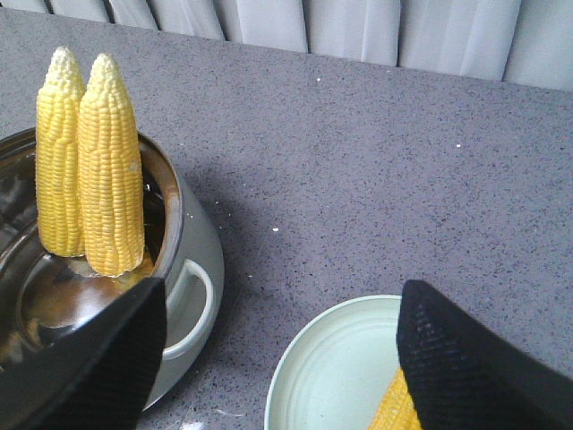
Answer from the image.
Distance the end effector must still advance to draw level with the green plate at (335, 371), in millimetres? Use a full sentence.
To be level with the green plate at (335, 371), the gripper must still advance 194 mm.

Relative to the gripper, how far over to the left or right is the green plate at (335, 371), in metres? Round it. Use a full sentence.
The lateral move that lines the hand up with the green plate at (335, 371) is 0.04 m right.

